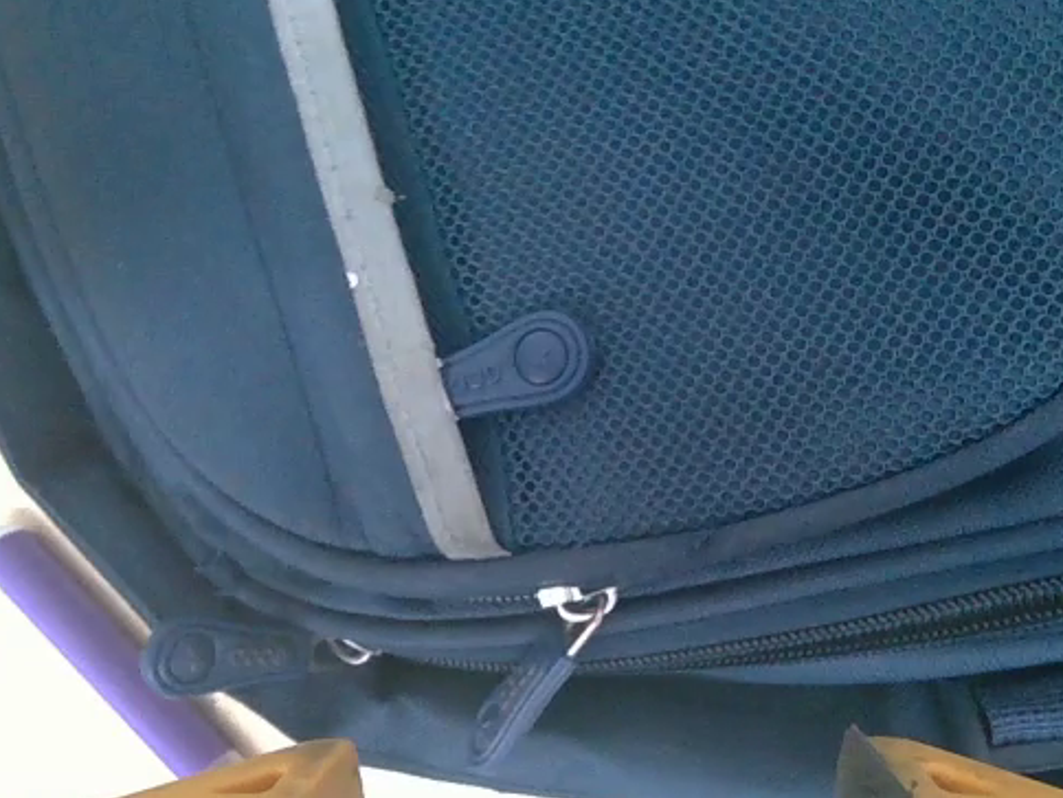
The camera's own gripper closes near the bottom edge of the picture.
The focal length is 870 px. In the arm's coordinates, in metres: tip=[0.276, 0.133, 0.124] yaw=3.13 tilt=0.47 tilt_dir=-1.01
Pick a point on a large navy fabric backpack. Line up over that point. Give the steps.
Large navy fabric backpack: pixel (591, 372)
Spot straight below the gripper: (686, 656)
Offset right in the image: about -0.012 m
Offset up in the image: about 0.045 m
Image right, in the arm's axes = (cos(yaw), sin(yaw)) = (cos(3.13), sin(3.13)) = (-1.000, 0.012)
Image up, in the arm's axes = (-sin(yaw), cos(yaw)) = (-0.012, -1.000)
Move = offset right * image right + offset up * image up = -0.012 * (-1.000, 0.012) + 0.045 * (-0.012, -1.000) = (0.011, -0.045) m
Goal = tip + move = (0.276, 0.133) + (0.011, -0.045) = (0.287, 0.088) m
Distance to move = sqrt(0.011^2 + (-0.045)^2) = 0.046 m
Lined up to begin with (within 0.02 m)? 0.046 >= 0.02, so no
